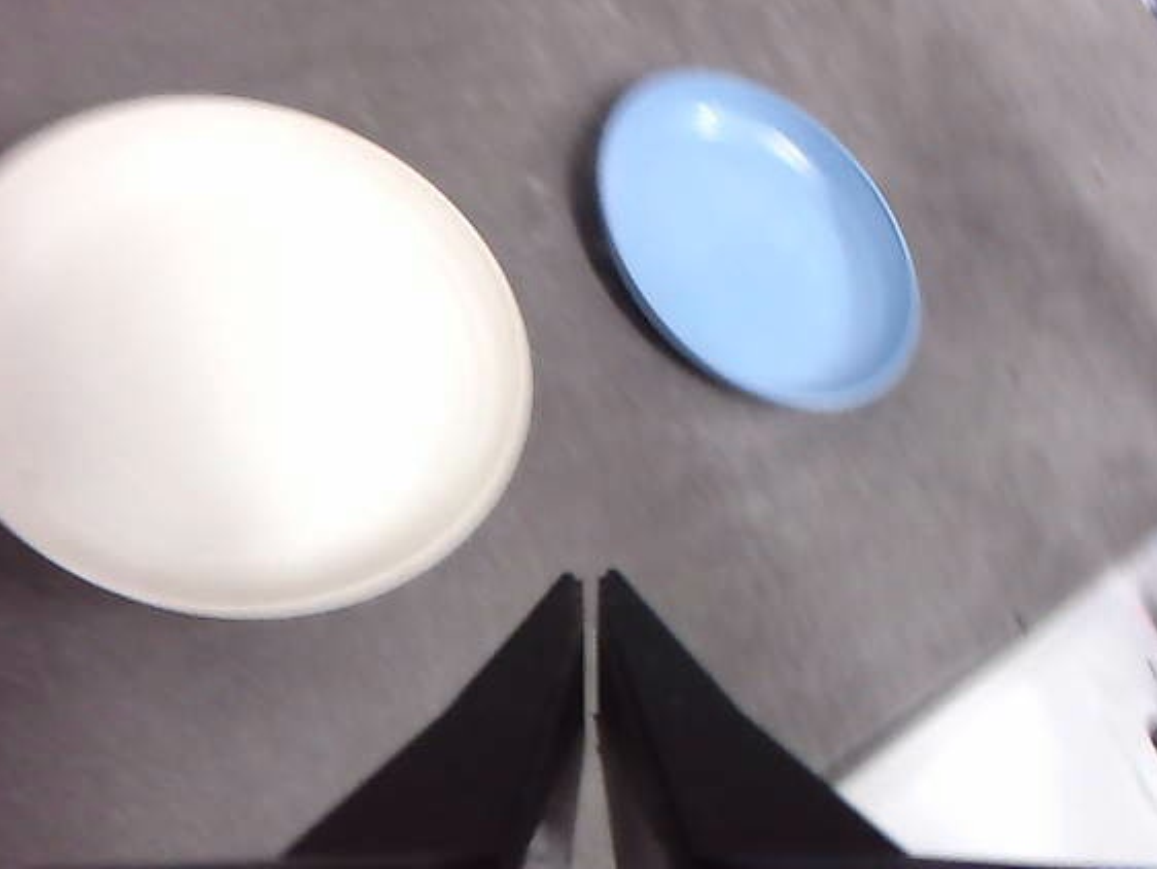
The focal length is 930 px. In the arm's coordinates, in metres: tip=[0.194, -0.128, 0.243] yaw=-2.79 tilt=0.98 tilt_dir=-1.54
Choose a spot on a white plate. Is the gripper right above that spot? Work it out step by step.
White plate: pixel (223, 355)
Going straight down, the gripper lands at: (295, 814)
Error right in the image ≈ -0.052 m
Error up in the image ≈ 0.150 m
Image right, in the arm's axes = (cos(yaw), sin(yaw)) = (cos(-2.79), sin(-2.79)) = (-0.939, -0.344)
Image up, in the arm's axes = (-sin(yaw), cos(yaw)) = (0.344, -0.939)
Move = error right × image right + error up × image up = -0.052 × (-0.939, -0.344) + 0.150 × (0.344, -0.939) = (0.100, -0.123) m
Target = tip + move = (0.194, -0.128) + (0.100, -0.123) = (0.294, -0.251) m
Length of the move = √(0.100² + (-0.123)²) = 0.159 m
Lined up (within 0.02 m)? 0.159 ≥ 0.02, so no
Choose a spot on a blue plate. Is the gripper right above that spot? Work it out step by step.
Blue plate: pixel (760, 237)
Going straight down, the gripper lands at: (295, 814)
Error right in the image ≈ 0.203 m
Error up in the image ≈ 0.297 m
Image right, in the arm's axes = (cos(yaw), sin(yaw)) = (cos(-2.79), sin(-2.79)) = (-0.939, -0.344)
Image up, in the arm's axes = (-sin(yaw), cos(yaw)) = (0.344, -0.939)
Move = error right × image right + error up × image up = 0.203 × (-0.939, -0.344) + 0.297 × (0.344, -0.939) = (-0.088, -0.349) m
Target = tip + move = (0.194, -0.128) + (-0.088, -0.349) = (0.106, -0.477) m
Length of the move = √((-0.088)² + (-0.349)²) = 0.360 m
Lined up (within 0.02 m)? 0.360 ≥ 0.02, so no
